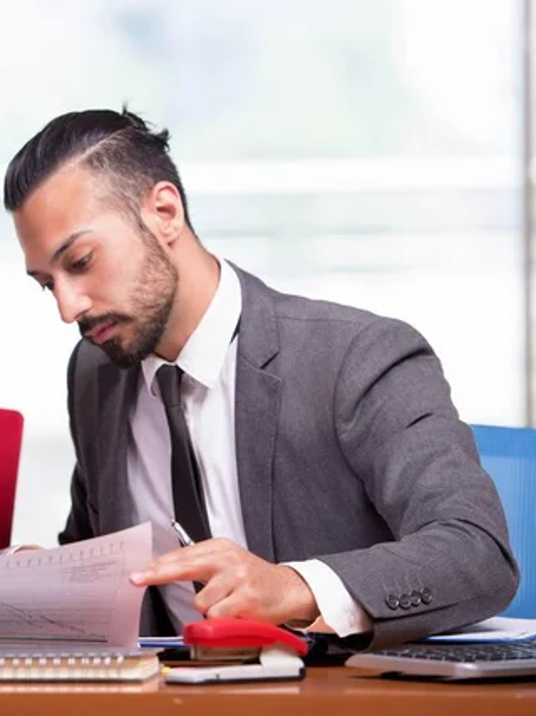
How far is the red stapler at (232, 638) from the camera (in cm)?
256.7
